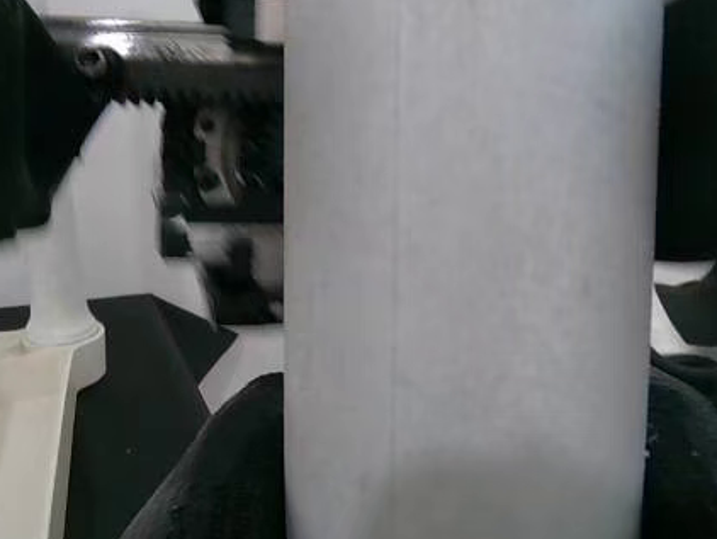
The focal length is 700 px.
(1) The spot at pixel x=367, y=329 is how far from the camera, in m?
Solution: approx. 0.062 m
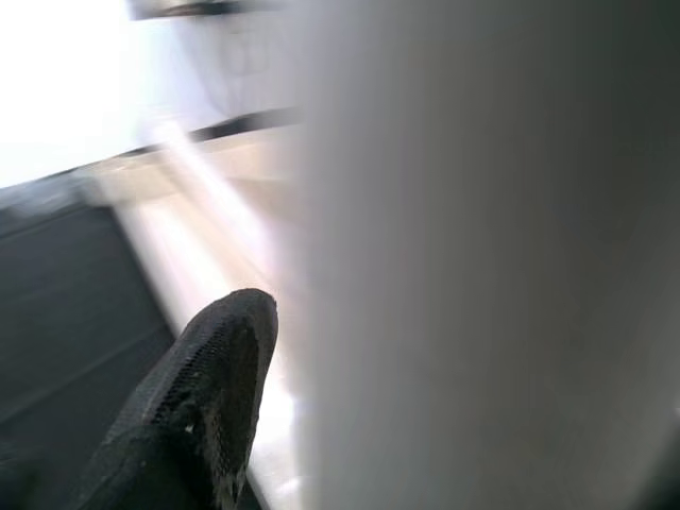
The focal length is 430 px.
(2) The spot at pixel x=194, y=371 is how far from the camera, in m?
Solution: approx. 0.068 m
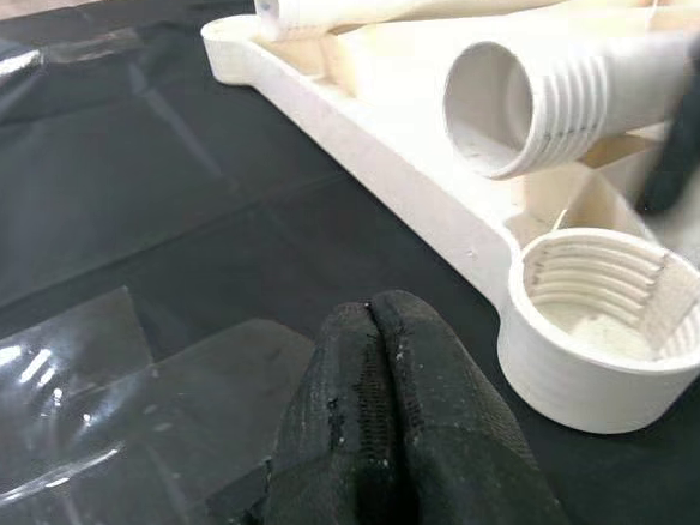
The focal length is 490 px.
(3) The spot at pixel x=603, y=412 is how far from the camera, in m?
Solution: approx. 0.159 m
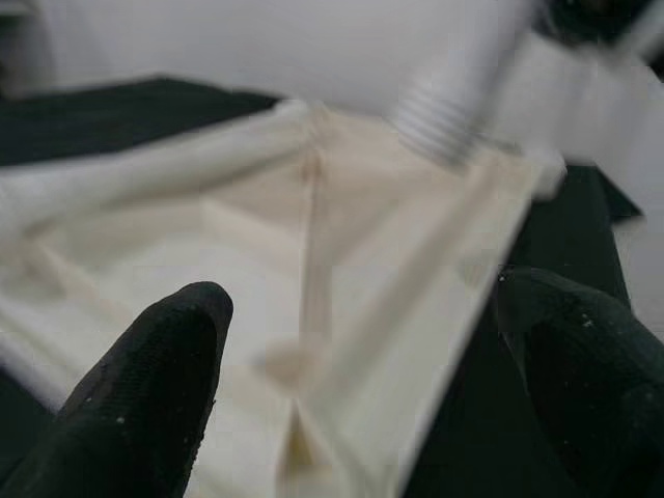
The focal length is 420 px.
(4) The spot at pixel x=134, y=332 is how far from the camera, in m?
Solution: approx. 0.073 m
